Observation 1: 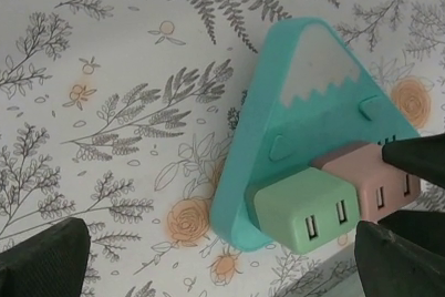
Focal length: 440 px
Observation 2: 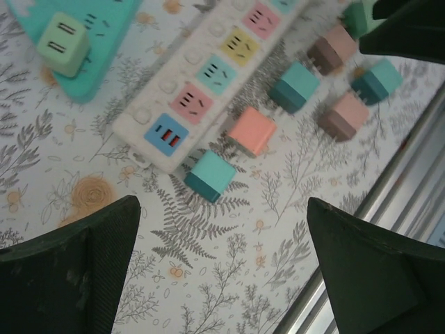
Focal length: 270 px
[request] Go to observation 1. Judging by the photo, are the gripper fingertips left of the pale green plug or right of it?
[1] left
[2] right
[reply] [1] left
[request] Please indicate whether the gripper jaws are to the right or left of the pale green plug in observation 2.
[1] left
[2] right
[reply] [2] right
